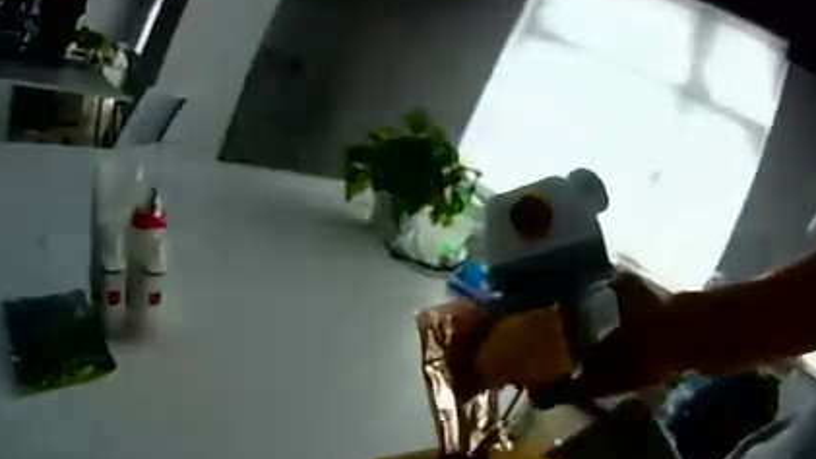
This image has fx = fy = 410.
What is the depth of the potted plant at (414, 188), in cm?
119.5
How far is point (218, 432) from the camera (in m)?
0.292
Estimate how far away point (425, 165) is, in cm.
110.3
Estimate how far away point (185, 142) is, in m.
2.308
